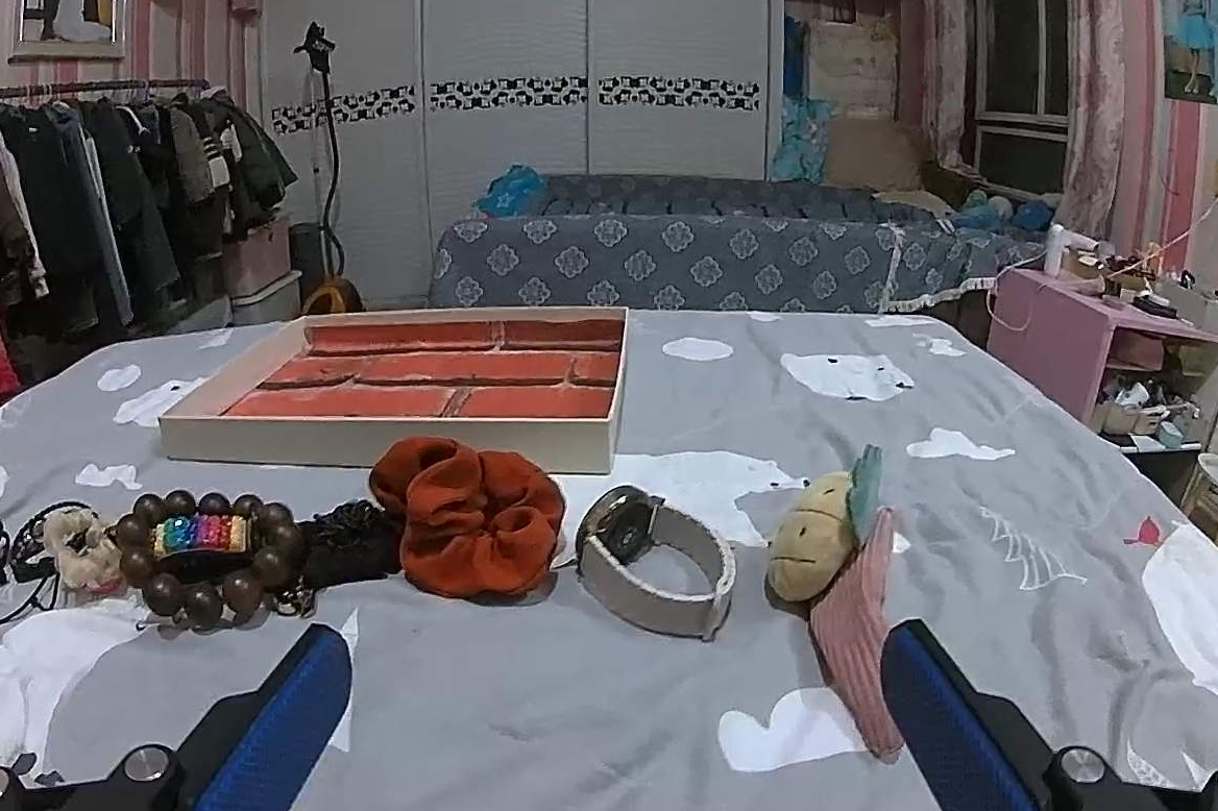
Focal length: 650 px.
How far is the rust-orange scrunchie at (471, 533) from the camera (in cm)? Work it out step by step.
True size ≈ 6.7 cm
Opposite edges: (447, 597), (476, 450)
Apparent size = √((476 − 447)² + (597 − 450)²) = 150 px
Depth = focal length × true size / apparent size = 650 × 6.7 / 150 = 29.0 cm
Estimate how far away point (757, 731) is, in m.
0.208
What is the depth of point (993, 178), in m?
2.865
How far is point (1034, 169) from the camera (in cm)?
246.2
